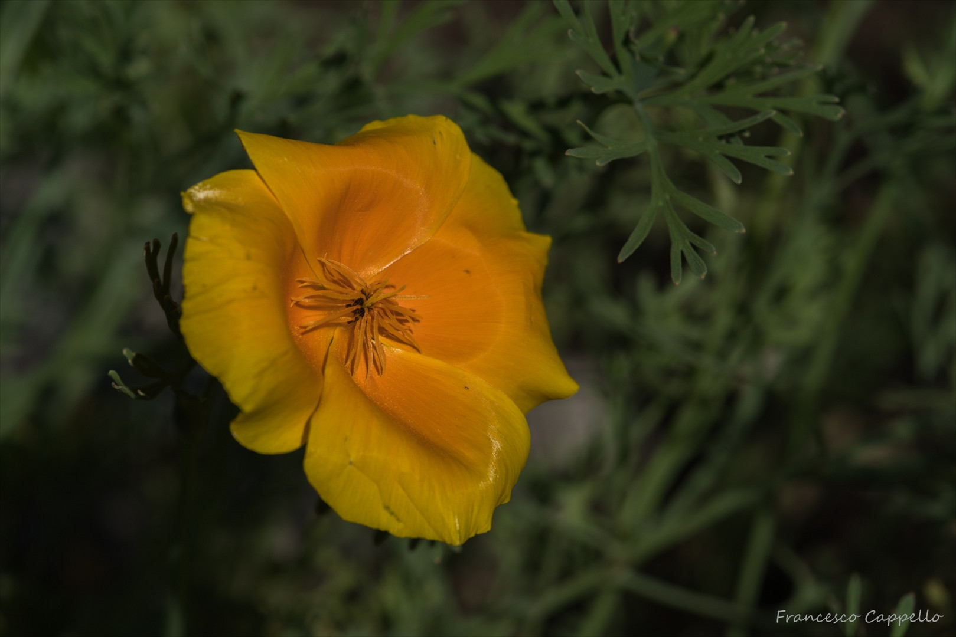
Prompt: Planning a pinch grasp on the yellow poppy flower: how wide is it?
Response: It measures about 64mm.

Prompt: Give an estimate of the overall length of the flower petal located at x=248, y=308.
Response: I'd say 36mm.

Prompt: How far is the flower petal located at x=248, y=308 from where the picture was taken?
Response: Somewhere near 150mm.

